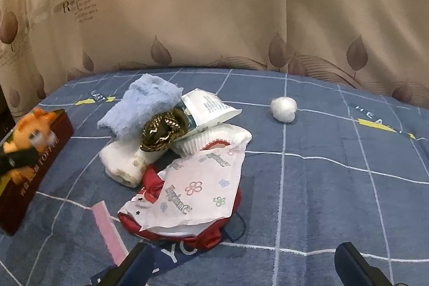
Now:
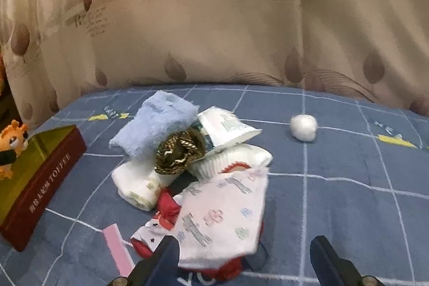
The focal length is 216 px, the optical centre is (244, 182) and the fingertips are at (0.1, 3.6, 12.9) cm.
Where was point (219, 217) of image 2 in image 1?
[199, 187]
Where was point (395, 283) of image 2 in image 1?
[370, 259]
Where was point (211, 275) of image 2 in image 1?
[192, 244]
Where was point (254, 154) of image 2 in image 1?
[235, 133]
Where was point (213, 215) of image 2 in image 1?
[194, 186]
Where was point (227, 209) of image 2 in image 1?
[206, 181]
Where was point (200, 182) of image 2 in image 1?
[183, 159]
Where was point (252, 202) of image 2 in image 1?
[230, 174]
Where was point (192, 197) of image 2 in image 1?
[175, 172]
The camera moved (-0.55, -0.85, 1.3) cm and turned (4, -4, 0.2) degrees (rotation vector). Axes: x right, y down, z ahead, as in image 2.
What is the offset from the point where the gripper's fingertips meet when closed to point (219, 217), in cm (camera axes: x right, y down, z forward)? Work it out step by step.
Same point in image 1: (199, 187)
Lens distortion: small
Without the rotation = (199, 187) rotated by (-4, 4, -0.2) degrees = (214, 202)
Parallax in y = 202 - 217 = -15 px
Pixels from centre = 202 - 182 = 20 px
Depth = (focal length * move down - pixels from centre * move ahead) / parallax = (216 * (-0.85) - 20 * 1.3) / (-15) = (-183.6 - 26) / (-15) = -209.6 / (-15) = 14.0 cm
Right of the camera = (x - centre x) * depth / focal length = (219 - 244) * 14.0 / 216 = -1.6 cm
Down from the camera = (y - centre y) * depth / focal length = (217 - 182) * 14.0 / 216 = 2.3 cm
From the fingertips = (right, down, depth) - fingertips = (-1.6, 2.3, 14.0) - (0.1, 3.6, 12.9) = (-1.7, -1.3, 1.1) cm
Is that point where the fingertips would close? maybe
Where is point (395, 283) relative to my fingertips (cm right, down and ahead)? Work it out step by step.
Same point in image 1: (370, 259)
Lens distortion: too large to triangulate
Depth ≈ 14.5 cm
Right of the camera ≈ 13.8 cm
Down from the camera ≈ 9.2 cm
From the fingertips = (right, down, depth) - fingertips = (13.8, 9.2, 14.5) - (0.1, 3.6, 12.9) = (13.7, 5.6, 1.6) cm
Is that point where the fingertips would close? no
